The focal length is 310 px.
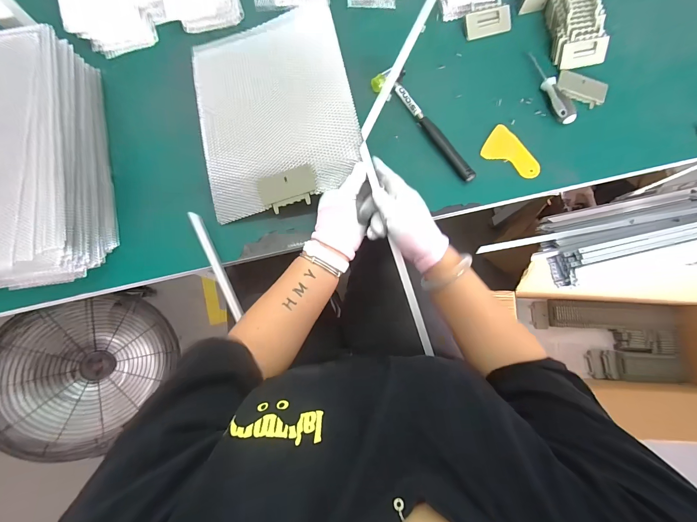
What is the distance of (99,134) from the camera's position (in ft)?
1.595

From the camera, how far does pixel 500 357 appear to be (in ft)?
1.373

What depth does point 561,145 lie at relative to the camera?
54.2 centimetres

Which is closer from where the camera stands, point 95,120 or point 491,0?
point 95,120

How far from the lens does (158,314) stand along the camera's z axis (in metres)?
1.073

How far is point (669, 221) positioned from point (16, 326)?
5.076ft

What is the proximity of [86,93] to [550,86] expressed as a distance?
29.62 inches

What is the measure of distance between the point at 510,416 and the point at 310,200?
0.357 meters

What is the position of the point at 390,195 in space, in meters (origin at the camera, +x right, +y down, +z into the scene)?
(0.059, -0.092, 0.434)

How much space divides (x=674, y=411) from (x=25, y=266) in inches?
58.14

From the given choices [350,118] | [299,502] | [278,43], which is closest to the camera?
[299,502]

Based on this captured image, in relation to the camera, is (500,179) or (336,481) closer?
(336,481)

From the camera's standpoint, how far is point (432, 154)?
53.2 centimetres

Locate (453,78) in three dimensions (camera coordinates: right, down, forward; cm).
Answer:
(19.1, -33.2, 56.3)

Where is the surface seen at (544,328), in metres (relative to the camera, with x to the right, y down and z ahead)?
(0.640, 0.220, 1.014)

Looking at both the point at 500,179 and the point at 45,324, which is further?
the point at 45,324

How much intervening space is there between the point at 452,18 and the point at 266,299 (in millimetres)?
601

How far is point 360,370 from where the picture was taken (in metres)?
0.340

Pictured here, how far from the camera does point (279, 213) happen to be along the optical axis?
473 mm

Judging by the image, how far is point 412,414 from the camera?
28.0 centimetres

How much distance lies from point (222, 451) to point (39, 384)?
90.6cm

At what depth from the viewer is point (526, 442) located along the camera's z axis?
0.252 m

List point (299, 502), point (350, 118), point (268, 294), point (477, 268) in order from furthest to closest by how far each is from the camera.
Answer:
point (477, 268), point (350, 118), point (268, 294), point (299, 502)
